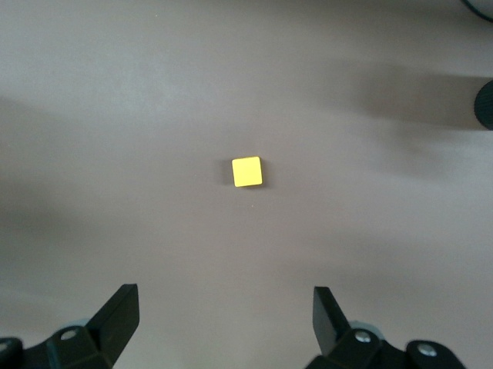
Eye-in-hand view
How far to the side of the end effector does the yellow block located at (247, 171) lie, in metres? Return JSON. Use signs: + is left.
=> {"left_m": -0.013}
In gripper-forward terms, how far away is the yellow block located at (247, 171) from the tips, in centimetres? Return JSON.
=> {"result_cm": 38.8}
